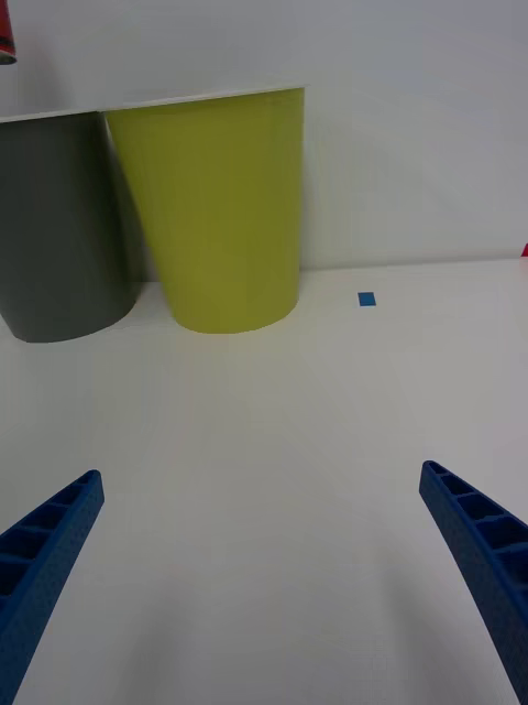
Input: Judging by the image, how wide do you think the light green bin near x=215, y=209 is?
Output: It's about 16.9 cm across.
Input: Give me the depth of the gray bin near x=54, y=221.
Output: 45.6 cm, roughly.
Input: I want to know how far the light green bin near x=215, y=209 is from the gray bin near x=54, y=221.
Output: I get 18.2 cm.
